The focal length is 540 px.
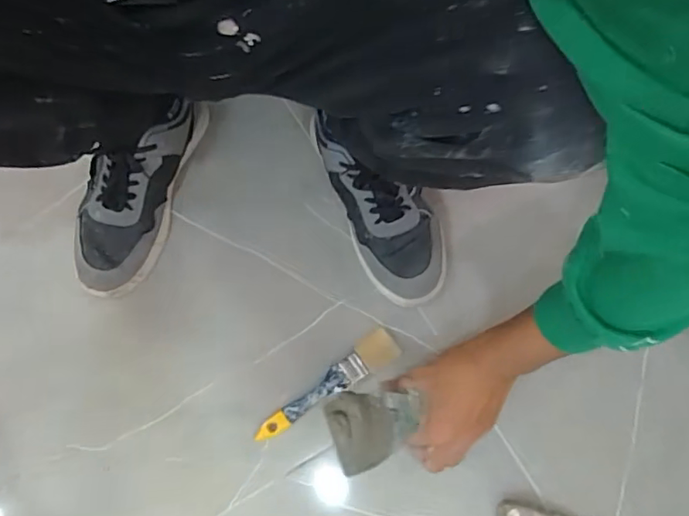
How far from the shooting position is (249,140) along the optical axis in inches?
28.38

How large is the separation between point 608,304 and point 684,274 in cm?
5.5

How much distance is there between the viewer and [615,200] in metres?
0.303

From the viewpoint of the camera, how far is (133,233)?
627 mm

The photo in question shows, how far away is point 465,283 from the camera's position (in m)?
0.646

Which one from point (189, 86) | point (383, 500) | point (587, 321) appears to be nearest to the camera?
point (587, 321)

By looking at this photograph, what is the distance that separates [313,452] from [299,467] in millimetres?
22

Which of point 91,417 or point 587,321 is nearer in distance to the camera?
point 587,321

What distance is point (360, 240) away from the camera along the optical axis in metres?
0.630

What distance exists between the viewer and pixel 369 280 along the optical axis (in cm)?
65.6

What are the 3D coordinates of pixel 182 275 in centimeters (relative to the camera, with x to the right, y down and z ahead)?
(-20.1, 2.1, 67.1)

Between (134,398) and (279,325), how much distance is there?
184 millimetres

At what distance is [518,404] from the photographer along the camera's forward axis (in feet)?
2.019

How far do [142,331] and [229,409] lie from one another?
0.140 m

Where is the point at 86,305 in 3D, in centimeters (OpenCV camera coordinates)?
(-30.8, 5.7, 64.9)

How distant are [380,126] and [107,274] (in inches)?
15.67

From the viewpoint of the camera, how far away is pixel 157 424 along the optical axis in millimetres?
612

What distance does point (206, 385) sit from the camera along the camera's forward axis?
63.1 cm

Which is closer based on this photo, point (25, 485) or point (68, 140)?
point (68, 140)

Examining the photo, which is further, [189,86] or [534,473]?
[534,473]

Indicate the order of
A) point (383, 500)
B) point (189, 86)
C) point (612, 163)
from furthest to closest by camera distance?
point (383, 500)
point (189, 86)
point (612, 163)

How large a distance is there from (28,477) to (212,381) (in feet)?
0.691

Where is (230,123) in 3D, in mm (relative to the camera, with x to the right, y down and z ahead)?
(-152, -178, 722)
